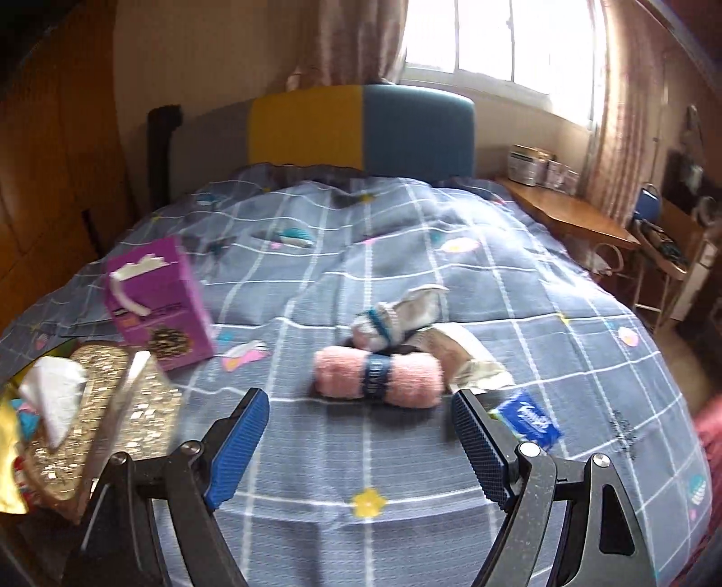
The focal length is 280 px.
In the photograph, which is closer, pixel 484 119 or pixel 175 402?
pixel 175 402

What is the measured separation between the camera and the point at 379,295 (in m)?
0.39

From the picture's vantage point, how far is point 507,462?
0.06 m

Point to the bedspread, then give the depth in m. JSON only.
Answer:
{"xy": [406, 235], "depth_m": 0.478}

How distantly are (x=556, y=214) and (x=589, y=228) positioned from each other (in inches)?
5.06

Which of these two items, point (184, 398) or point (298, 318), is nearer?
point (184, 398)

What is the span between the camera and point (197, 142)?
745 mm

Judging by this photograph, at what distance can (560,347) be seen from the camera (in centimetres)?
31.3

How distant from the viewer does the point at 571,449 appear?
20.9 cm

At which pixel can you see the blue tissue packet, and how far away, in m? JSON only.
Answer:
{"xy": [528, 419], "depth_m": 0.218}

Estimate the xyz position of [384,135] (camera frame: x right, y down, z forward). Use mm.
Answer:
(79, -568, 739)

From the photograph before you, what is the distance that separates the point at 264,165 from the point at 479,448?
37.32 inches

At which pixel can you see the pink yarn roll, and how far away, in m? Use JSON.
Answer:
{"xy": [379, 374], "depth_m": 0.260}

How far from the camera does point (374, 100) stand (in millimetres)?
689

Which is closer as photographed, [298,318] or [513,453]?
[513,453]

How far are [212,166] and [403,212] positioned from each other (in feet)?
2.43

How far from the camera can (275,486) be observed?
203 millimetres

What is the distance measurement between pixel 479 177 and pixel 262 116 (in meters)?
0.92

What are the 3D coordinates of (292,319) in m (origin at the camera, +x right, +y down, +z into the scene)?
(-0.087, 0.005, 0.353)

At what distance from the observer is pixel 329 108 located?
0.70 metres
